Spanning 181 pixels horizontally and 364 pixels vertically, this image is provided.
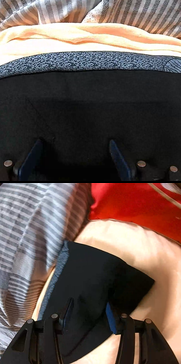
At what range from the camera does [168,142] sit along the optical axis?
0.109 m

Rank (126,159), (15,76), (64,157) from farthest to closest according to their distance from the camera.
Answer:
(15,76) → (64,157) → (126,159)

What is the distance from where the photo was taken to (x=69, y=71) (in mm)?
127

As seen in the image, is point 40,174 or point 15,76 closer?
point 40,174

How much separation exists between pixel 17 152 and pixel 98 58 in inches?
5.36

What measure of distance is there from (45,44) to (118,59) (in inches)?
3.30

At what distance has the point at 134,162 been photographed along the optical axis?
7.2 centimetres

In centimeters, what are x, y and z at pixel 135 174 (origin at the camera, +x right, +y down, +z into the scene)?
(3.3, 5.5, 6.2)

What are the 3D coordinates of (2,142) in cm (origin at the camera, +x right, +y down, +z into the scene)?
(-10.1, 5.7, 10.0)

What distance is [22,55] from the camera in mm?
121

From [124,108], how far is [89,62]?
2.36 inches

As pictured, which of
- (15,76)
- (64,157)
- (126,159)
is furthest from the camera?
(15,76)

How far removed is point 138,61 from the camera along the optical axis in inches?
5.16

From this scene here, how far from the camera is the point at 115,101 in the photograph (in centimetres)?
12.0

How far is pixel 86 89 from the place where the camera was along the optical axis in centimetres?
12.3

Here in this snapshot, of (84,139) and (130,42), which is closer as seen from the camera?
(84,139)

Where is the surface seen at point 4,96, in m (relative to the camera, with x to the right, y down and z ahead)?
(-0.103, 0.004, 0.117)

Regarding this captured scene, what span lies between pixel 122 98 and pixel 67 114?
0.194 feet

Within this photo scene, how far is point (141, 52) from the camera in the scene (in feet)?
0.435

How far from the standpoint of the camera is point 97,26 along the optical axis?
0.399 feet

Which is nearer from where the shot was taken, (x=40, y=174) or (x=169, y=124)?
(x=40, y=174)

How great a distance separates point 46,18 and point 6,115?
0.412 ft

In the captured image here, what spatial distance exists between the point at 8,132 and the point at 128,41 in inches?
6.92
